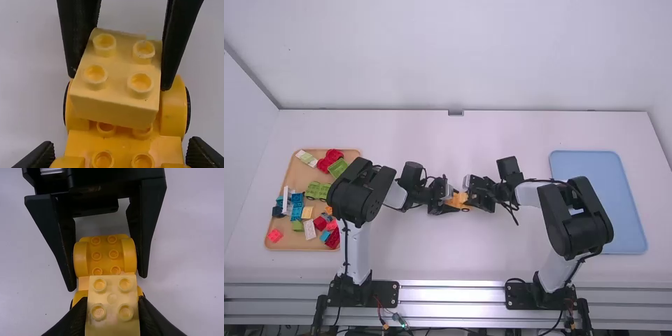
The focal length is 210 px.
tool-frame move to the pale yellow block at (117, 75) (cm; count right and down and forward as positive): [0.0, -3.8, 0.1]
